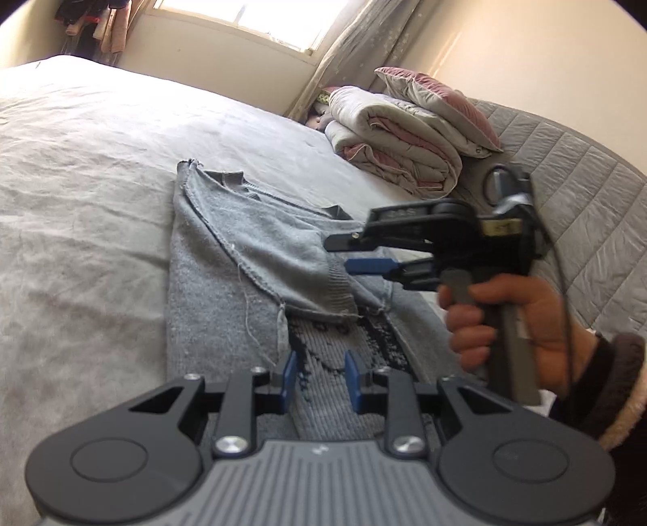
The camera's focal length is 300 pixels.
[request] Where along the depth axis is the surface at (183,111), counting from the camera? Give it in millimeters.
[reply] approx. 602 mm
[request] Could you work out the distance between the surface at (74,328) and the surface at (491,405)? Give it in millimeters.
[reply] approx. 187 mm
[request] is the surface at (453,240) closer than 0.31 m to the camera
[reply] yes
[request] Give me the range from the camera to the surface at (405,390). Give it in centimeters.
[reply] approx. 8.8 cm
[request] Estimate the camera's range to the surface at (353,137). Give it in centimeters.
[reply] approx. 96.9 cm
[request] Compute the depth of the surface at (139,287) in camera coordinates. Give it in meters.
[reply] approx. 0.166 m
